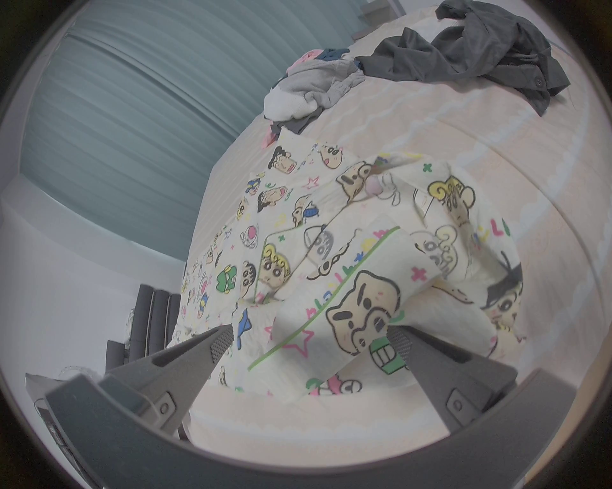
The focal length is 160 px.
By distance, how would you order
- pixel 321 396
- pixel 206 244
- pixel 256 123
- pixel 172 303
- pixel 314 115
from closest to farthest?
1. pixel 321 396
2. pixel 314 115
3. pixel 206 244
4. pixel 256 123
5. pixel 172 303

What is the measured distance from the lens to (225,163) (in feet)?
2.576

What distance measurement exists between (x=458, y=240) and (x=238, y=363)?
0.255m

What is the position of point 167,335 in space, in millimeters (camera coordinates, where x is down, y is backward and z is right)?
(890, -1195, -1359)

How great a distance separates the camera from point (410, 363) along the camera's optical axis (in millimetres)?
64

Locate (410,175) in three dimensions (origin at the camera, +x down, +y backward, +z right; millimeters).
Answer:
(-55, -112, 84)

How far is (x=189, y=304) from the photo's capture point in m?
0.374

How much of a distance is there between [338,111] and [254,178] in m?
0.228

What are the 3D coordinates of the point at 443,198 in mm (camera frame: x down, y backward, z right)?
(-36, -102, 107)

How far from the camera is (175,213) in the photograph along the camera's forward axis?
1.472 m

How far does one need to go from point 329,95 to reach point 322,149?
23.5cm

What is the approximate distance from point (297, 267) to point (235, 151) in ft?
2.840

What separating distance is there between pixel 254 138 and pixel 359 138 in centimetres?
55.9

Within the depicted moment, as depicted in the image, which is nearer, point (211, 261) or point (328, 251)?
point (328, 251)

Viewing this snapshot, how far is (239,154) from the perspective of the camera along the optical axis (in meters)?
0.649

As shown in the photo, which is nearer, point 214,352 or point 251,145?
point 214,352

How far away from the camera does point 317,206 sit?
0.572ft

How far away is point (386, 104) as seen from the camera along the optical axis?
199 mm

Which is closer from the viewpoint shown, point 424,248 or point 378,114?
point 424,248

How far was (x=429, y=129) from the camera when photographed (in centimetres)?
13.6

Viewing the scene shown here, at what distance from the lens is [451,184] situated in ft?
0.282

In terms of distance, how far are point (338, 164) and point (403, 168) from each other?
0.100m

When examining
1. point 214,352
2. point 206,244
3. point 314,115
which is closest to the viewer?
point 214,352
